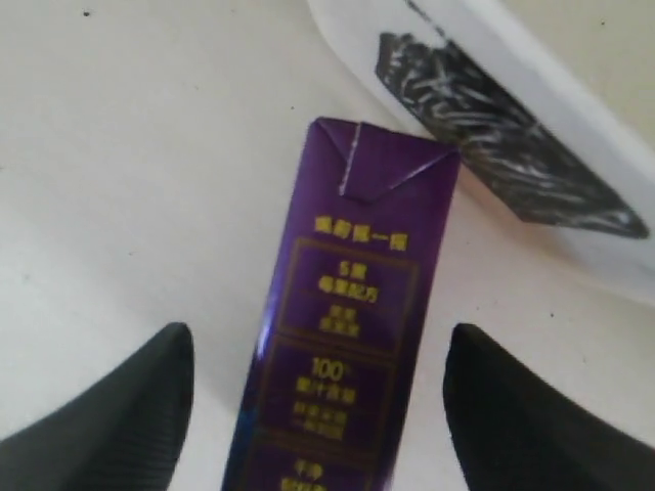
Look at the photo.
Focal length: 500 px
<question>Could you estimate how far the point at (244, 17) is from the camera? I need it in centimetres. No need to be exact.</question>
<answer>about 15 centimetres</answer>
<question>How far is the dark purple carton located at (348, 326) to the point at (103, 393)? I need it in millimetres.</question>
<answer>about 44 millimetres</answer>
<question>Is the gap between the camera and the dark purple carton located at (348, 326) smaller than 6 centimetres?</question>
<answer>nope</answer>
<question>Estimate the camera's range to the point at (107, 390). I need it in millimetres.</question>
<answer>about 85 millimetres</answer>
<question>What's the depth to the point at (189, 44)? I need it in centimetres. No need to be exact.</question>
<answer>about 15 centimetres</answer>
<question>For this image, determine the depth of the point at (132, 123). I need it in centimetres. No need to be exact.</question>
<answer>about 15 centimetres</answer>
